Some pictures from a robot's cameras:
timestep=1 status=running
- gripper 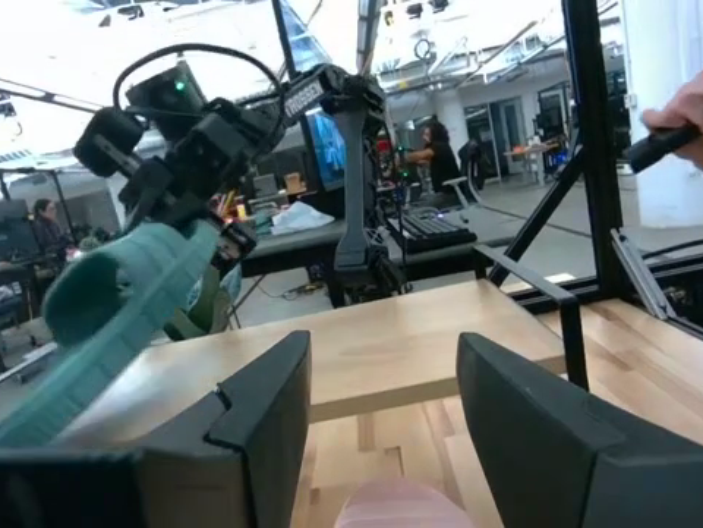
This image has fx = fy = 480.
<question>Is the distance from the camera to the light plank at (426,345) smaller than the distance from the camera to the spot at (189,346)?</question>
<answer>yes</answer>
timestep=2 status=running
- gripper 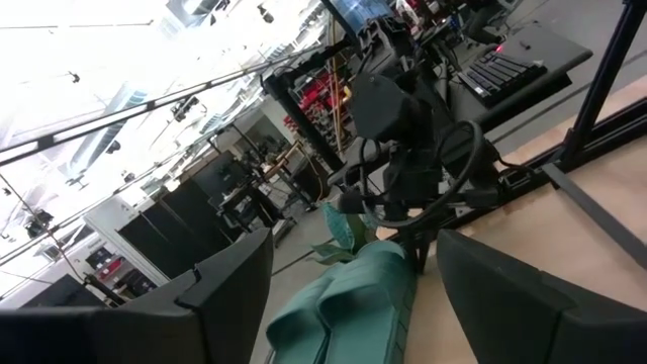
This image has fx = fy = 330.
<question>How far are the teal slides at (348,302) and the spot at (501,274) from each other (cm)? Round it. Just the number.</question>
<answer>37</answer>
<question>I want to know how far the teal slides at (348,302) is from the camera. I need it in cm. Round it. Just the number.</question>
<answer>42</answer>
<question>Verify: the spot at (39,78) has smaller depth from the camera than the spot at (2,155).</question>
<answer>no</answer>
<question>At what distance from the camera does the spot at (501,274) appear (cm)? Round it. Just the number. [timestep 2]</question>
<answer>7</answer>
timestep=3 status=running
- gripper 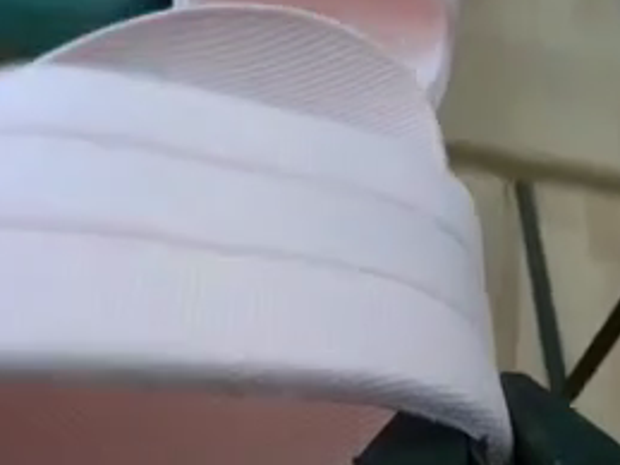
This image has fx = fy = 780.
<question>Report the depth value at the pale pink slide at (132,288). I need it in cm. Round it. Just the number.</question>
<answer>9</answer>
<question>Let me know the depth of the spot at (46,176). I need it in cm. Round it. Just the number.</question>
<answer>10</answer>
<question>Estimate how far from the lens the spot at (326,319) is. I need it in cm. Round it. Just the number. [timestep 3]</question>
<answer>9</answer>
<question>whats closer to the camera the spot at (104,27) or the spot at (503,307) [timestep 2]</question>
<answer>spot at (503,307)</answer>
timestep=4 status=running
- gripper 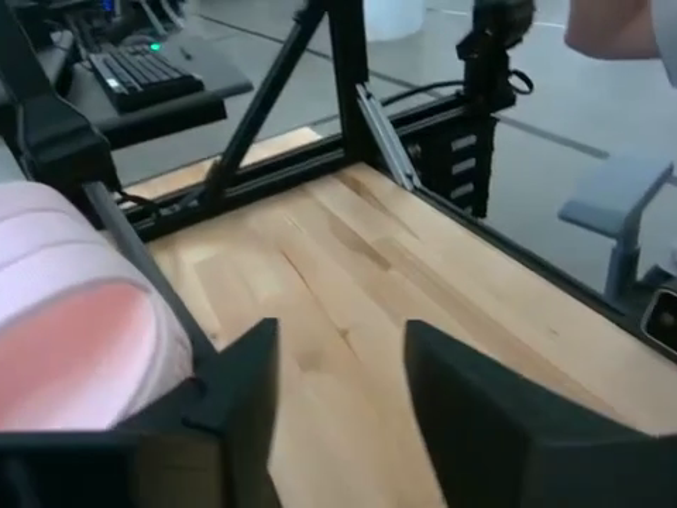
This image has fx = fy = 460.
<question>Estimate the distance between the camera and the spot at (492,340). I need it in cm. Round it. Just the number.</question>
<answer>39</answer>
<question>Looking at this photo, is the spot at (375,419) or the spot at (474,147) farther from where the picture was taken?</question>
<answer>spot at (474,147)</answer>
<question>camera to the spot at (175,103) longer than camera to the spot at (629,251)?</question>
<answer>no</answer>
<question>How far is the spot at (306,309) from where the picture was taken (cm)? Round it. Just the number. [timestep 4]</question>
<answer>43</answer>
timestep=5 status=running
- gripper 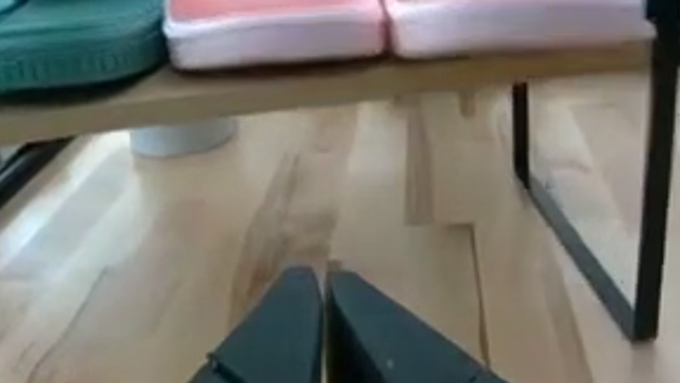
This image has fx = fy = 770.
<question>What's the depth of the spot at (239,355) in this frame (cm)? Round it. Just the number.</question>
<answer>8</answer>
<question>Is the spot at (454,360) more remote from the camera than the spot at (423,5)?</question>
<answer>no</answer>
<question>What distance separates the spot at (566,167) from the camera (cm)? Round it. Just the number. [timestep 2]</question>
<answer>56</answer>
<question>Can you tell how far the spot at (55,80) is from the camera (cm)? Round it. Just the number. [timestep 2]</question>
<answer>310</answer>
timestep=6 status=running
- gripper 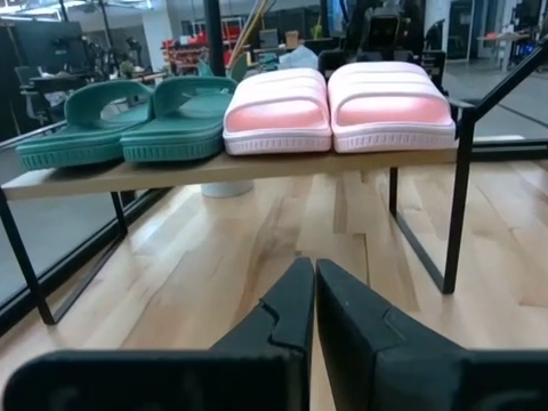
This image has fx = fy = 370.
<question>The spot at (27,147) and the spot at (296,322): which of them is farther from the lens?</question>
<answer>spot at (27,147)</answer>
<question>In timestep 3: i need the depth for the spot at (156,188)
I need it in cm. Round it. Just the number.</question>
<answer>10</answer>
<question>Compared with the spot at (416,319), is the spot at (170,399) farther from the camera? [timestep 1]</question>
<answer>no</answer>
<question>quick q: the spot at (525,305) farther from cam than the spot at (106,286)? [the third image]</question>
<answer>yes</answer>
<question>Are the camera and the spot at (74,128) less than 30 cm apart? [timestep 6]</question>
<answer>no</answer>
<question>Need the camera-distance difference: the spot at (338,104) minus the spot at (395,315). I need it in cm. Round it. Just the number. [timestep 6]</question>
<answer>30</answer>
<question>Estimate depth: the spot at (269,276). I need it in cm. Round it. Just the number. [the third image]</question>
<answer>9</answer>
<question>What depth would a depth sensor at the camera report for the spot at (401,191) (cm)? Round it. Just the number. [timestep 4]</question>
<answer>59</answer>
